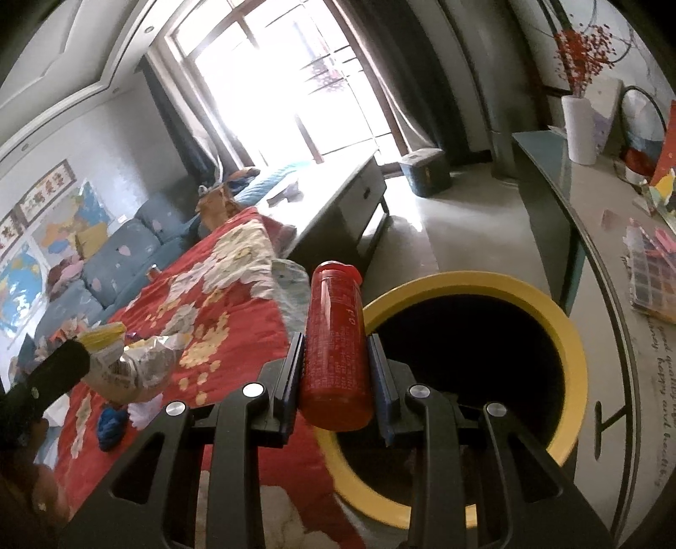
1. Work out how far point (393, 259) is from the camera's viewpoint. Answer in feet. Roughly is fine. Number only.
4
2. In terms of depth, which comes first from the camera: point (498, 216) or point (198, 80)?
point (498, 216)
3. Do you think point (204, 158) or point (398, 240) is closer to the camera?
point (398, 240)
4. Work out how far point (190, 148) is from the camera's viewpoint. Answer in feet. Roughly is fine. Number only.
7
